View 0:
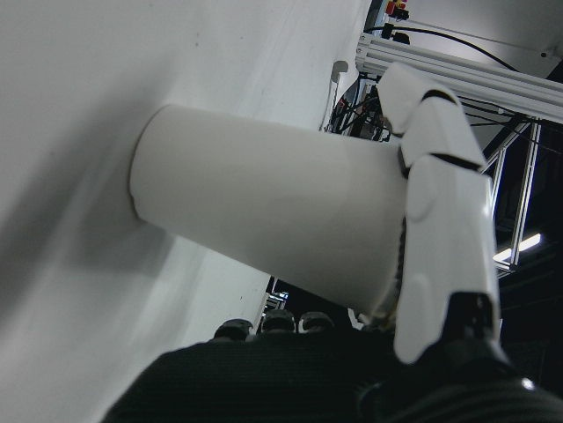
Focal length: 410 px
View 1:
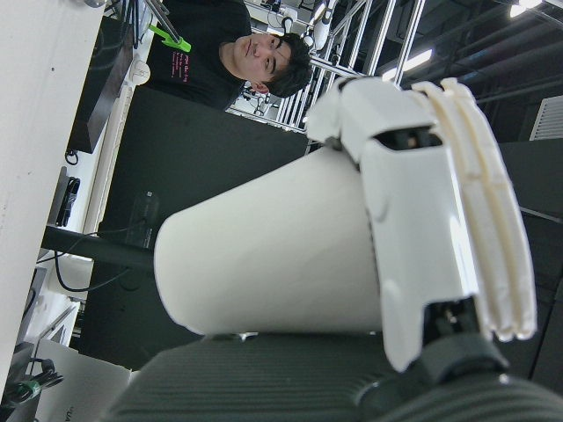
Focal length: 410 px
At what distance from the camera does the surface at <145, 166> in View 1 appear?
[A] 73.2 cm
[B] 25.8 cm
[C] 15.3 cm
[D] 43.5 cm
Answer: [A] 73.2 cm
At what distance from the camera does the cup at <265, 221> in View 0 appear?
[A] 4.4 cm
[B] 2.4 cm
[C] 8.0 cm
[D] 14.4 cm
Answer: [D] 14.4 cm
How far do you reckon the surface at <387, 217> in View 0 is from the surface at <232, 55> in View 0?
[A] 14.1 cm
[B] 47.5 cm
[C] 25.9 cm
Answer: [A] 14.1 cm
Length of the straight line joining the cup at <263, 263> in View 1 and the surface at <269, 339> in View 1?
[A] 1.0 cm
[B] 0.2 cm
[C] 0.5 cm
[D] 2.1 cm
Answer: [D] 2.1 cm
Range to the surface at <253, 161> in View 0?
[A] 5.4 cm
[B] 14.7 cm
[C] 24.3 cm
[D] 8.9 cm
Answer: [B] 14.7 cm
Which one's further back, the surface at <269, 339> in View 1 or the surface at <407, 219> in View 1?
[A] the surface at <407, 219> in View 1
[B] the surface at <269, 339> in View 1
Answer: [B] the surface at <269, 339> in View 1
